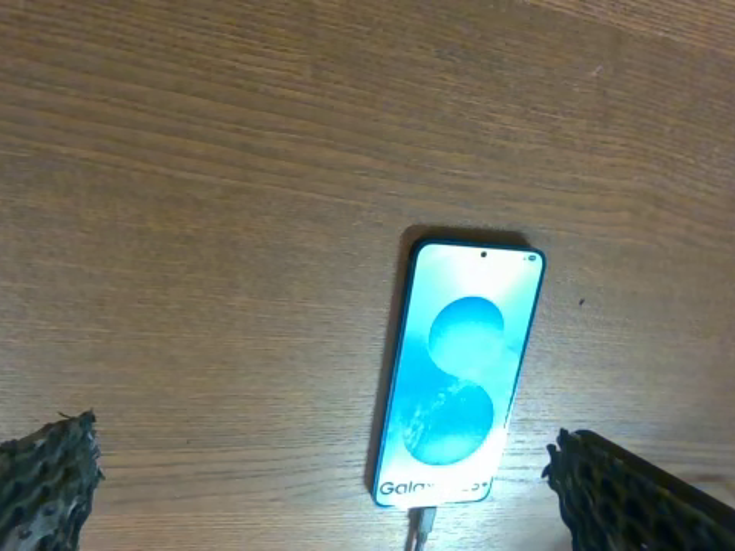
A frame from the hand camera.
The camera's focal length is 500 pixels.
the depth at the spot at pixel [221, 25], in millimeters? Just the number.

204

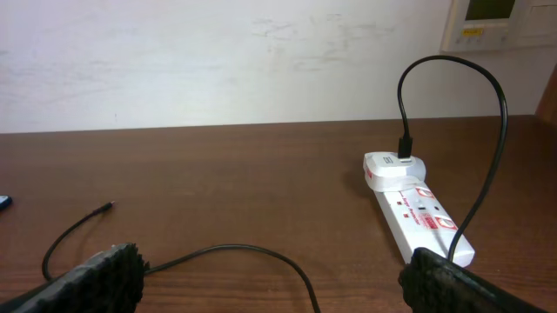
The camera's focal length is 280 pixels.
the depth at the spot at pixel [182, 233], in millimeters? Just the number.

343

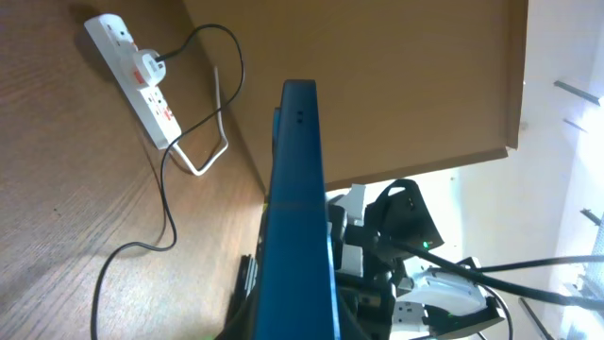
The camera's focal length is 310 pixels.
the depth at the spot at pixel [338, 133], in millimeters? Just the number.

931

